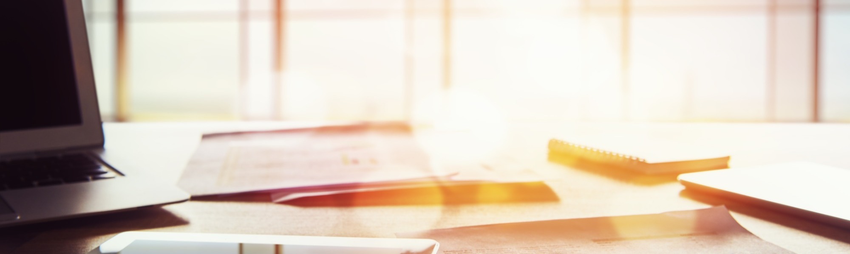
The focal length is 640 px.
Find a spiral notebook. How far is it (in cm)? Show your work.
Position in the image: (640, 156)
Edge pixels: (550, 151), (726, 161)
Size in the image = sqrt((726 - 550)**2 + (161 - 151)**2) = 176 px
True size ~ 19.0 cm
Depth = focal length * true size / size in the image = 640 * 19.0 / 176 = 69.1 cm
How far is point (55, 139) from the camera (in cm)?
67.0
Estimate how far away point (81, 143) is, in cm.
69.5
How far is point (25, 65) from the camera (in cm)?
65.4
